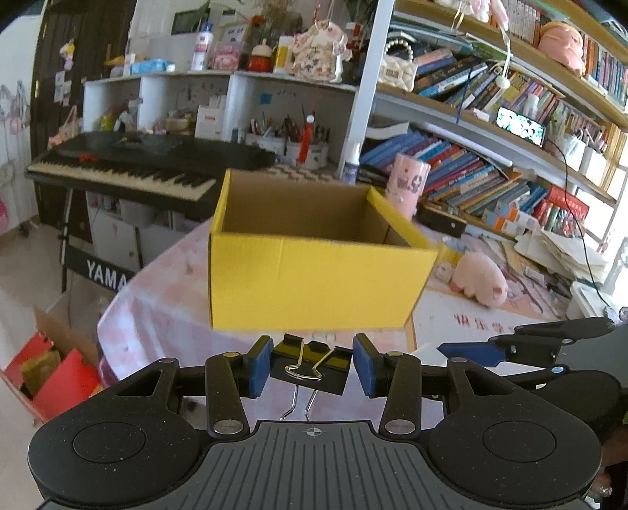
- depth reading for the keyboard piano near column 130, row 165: 67.1 centimeters.
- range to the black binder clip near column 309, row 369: 12.8 centimeters.
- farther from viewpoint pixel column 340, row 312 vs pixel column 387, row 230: Pixel column 387, row 230.
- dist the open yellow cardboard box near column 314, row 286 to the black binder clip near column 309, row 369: 16.6 centimeters.
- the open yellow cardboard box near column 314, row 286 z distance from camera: 29.1 centimeters.
